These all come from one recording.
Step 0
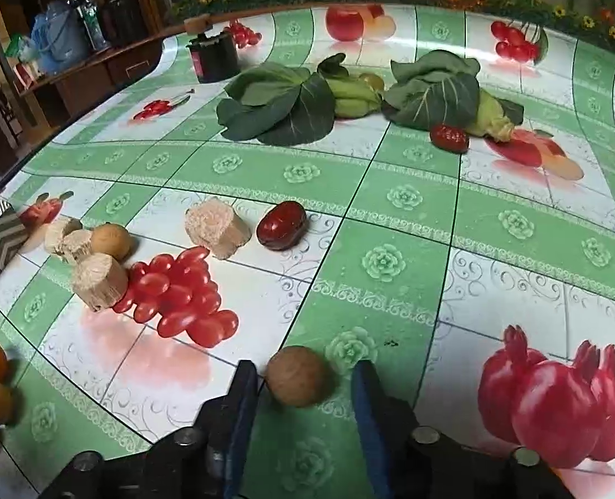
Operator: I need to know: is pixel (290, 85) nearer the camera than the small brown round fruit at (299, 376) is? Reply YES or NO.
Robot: NO.
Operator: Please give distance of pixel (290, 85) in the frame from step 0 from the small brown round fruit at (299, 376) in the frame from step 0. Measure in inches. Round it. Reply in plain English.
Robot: That's roughly 9 inches.
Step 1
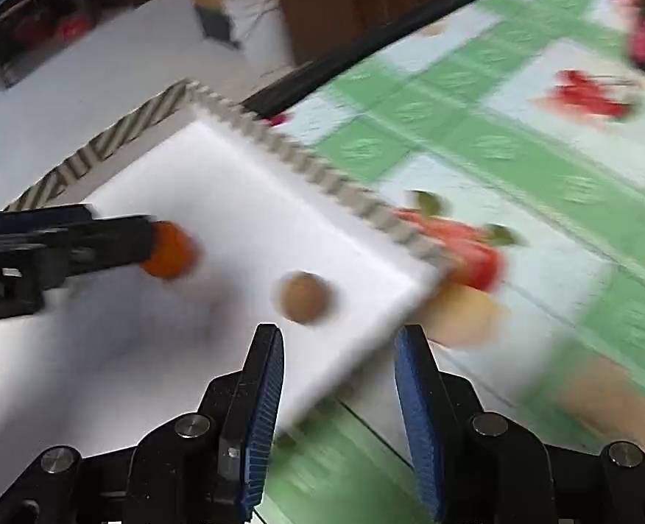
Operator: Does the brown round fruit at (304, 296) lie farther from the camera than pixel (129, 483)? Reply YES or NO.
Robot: YES.
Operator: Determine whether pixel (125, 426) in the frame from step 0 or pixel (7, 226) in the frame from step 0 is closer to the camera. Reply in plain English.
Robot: It's pixel (125, 426) in the frame from step 0.
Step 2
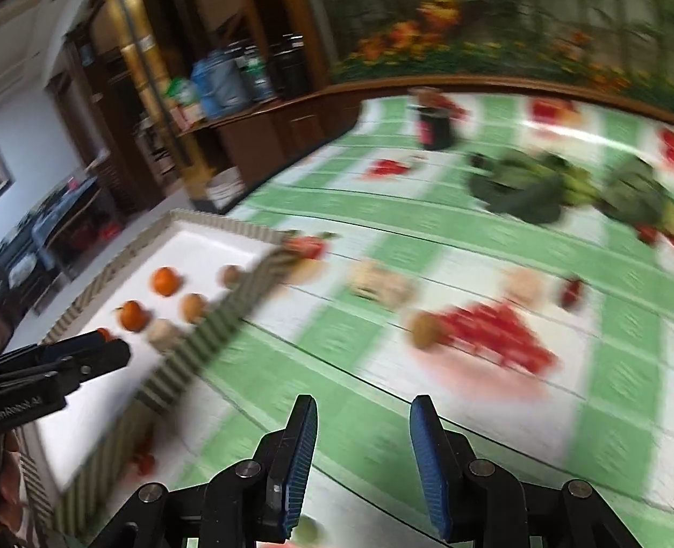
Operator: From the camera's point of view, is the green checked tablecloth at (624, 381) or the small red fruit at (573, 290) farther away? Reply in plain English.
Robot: The small red fruit, by depth.
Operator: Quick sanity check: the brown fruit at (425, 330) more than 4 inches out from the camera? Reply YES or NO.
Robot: YES.
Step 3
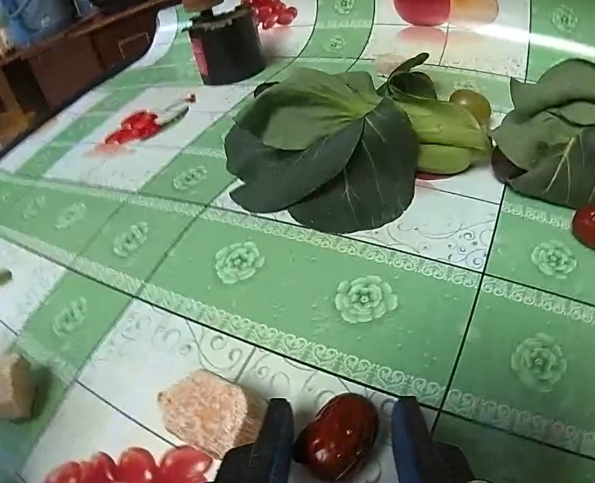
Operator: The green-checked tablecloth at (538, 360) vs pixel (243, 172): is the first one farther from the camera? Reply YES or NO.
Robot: NO.
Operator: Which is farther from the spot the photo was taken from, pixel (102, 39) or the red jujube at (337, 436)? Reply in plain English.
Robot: Pixel (102, 39) is the farther one.
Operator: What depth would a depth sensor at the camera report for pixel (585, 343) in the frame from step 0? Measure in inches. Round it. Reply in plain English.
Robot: Roughly 5 inches.
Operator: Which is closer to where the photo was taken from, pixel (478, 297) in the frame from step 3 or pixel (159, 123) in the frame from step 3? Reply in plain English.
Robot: Pixel (478, 297) in the frame from step 3, by the look of it.
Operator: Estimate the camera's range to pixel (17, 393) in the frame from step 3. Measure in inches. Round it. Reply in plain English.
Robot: 5 inches.
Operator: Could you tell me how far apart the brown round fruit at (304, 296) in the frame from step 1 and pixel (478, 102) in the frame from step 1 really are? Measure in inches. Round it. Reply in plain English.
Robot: Looks like 8 inches.
